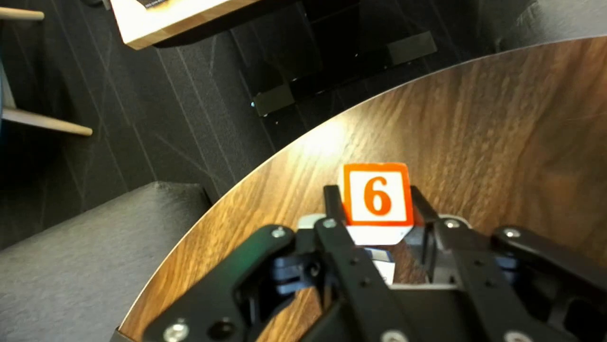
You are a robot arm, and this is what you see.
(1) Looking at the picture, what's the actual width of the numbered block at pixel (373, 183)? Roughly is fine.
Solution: 3 centimetres
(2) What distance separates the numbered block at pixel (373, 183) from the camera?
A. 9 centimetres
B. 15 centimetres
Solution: B
